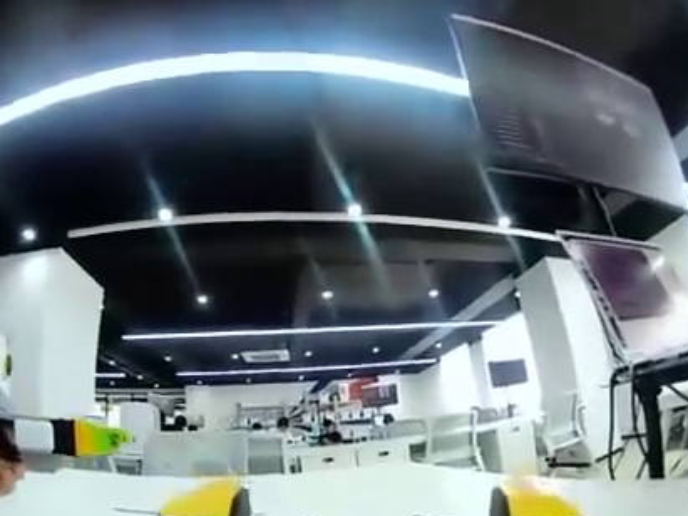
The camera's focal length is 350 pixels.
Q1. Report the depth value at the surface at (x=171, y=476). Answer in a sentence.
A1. The distance from the camera to the surface at (x=171, y=476) is 97.5 centimeters.

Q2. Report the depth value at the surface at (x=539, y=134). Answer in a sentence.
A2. The distance from the camera to the surface at (x=539, y=134) is 48.6 centimeters.

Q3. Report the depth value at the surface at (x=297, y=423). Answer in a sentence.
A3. The distance from the camera to the surface at (x=297, y=423) is 529.9 centimeters.

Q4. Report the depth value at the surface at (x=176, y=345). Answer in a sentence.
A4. The distance from the camera to the surface at (x=176, y=345) is 537.2 centimeters.

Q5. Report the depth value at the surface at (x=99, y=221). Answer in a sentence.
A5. The distance from the camera to the surface at (x=99, y=221) is 298.8 centimeters.

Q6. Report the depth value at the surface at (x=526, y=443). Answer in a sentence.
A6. The distance from the camera to the surface at (x=526, y=443) is 237.3 centimeters.

